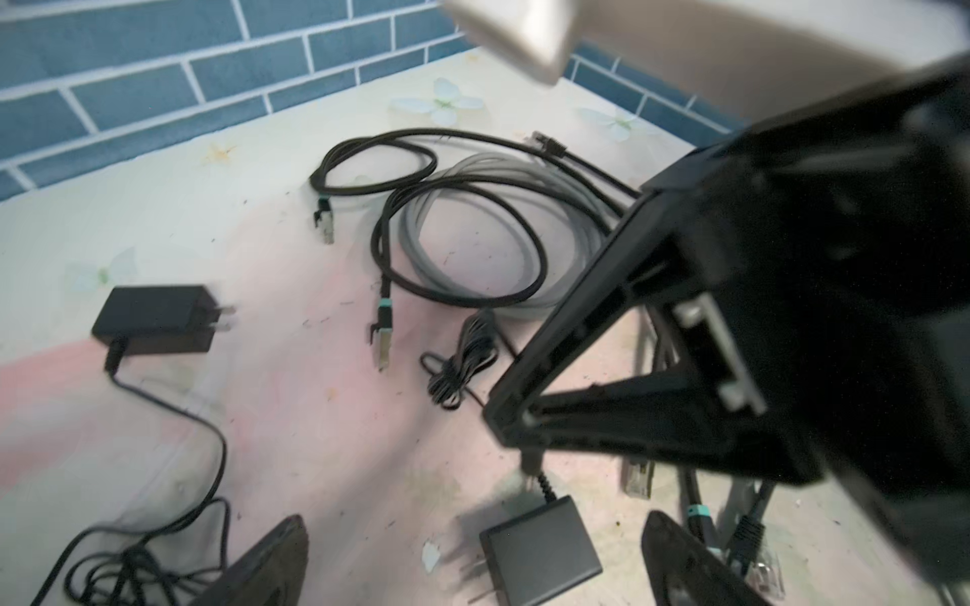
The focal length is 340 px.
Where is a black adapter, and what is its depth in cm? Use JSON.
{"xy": [163, 318], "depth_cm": 20.2}
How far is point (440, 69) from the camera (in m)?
0.475
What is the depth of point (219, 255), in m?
0.264
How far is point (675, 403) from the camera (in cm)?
9.8
